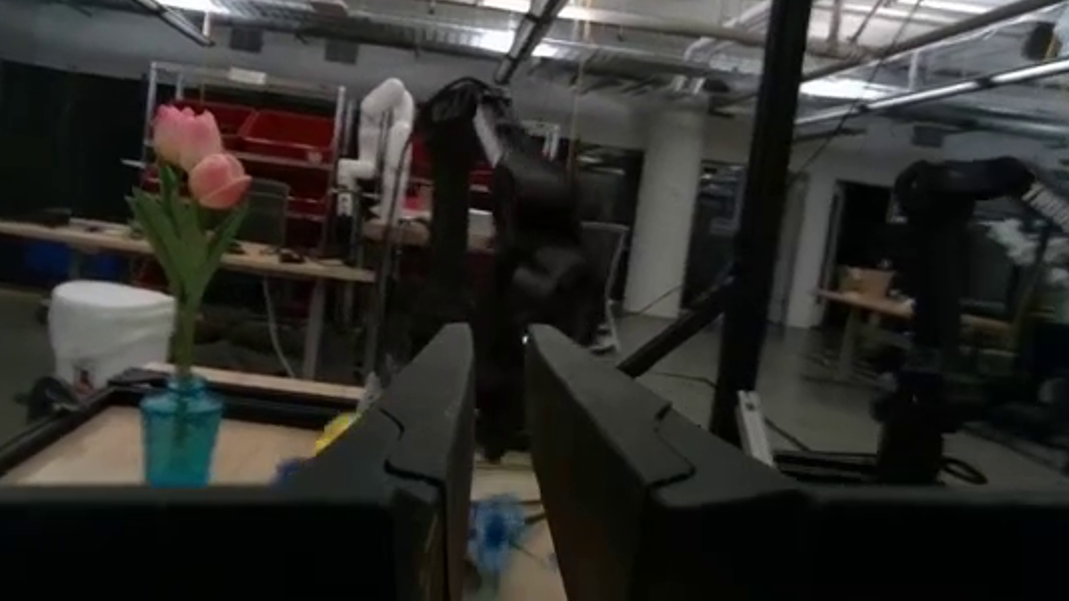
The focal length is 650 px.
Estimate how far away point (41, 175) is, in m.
4.053
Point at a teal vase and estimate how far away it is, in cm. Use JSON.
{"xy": [179, 409], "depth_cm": 55.1}
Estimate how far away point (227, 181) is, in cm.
45.9
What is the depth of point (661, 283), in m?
4.831
